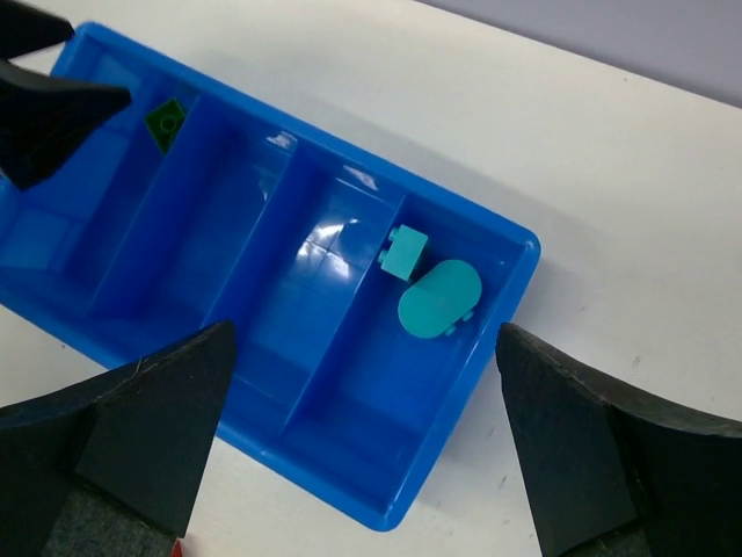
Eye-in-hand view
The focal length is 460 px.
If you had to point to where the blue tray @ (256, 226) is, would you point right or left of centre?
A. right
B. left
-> B. left
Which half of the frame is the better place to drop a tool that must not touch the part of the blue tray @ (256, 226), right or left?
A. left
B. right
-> B. right
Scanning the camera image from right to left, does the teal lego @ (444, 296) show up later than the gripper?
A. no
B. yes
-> A. no
